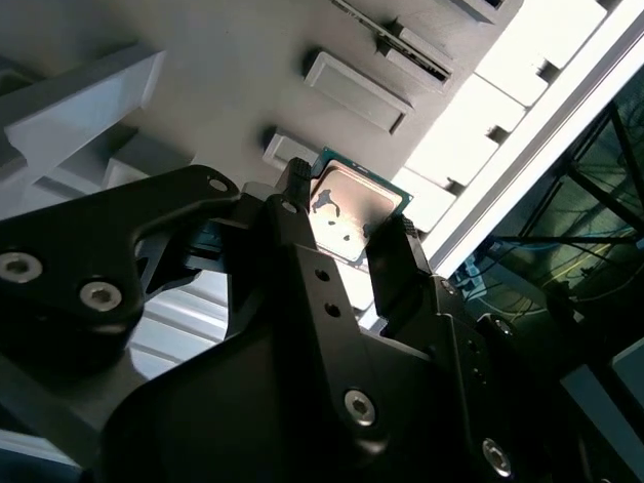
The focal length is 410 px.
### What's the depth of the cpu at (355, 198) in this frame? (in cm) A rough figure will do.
The cpu at (355, 198) is at a depth of 15 cm.

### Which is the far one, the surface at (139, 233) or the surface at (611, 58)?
Of the pair the surface at (139, 233) and the surface at (611, 58), the one farther out is the surface at (611, 58).

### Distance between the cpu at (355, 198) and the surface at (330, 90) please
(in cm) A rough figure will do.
In the real scene, the cpu at (355, 198) and the surface at (330, 90) are separated by 9 cm, point to point.

